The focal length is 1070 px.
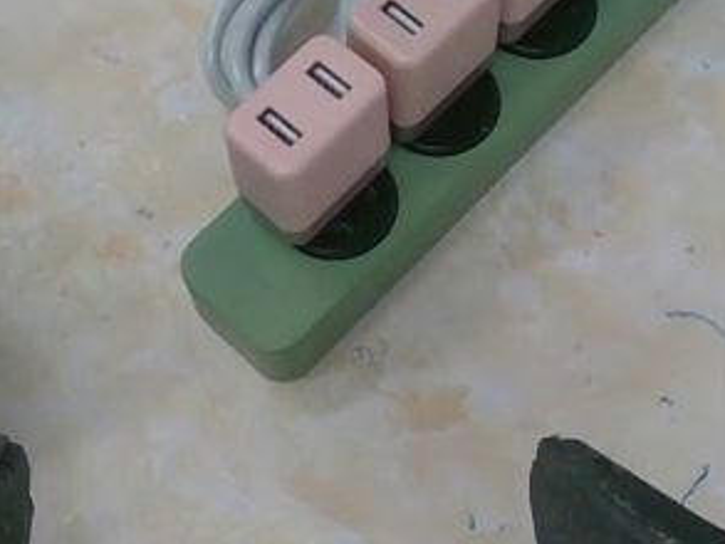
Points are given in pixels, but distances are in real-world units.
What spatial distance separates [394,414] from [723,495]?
0.098 m

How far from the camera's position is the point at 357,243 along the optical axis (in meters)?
0.309

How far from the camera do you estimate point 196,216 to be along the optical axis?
0.347 metres

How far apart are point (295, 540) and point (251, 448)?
3.1cm

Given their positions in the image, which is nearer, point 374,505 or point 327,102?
point 327,102

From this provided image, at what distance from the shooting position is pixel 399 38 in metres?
0.280

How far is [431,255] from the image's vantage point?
340 mm

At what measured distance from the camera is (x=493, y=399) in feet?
1.062

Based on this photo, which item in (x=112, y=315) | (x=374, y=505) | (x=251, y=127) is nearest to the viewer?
(x=251, y=127)

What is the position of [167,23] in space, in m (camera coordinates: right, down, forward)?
(-0.069, -0.086, 0.374)

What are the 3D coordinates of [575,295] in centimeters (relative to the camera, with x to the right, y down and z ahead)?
(6.5, 0.7, 33.4)

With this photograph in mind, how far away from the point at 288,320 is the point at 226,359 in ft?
0.121

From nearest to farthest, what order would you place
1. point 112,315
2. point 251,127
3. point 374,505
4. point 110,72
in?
point 251,127 < point 374,505 < point 112,315 < point 110,72

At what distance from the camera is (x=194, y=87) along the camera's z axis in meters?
0.364

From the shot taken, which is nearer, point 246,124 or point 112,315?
point 246,124

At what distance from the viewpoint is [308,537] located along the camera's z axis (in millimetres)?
310

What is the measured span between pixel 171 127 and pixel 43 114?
0.045 meters

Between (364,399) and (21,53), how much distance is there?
0.172 meters

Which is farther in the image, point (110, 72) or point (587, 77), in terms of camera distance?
point (110, 72)

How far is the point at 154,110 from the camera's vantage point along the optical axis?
1.186 ft

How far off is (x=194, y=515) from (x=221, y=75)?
139 mm

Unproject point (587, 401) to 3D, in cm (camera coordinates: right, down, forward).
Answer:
(6.7, 3.9, 32.3)

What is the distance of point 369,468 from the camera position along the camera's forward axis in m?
0.317
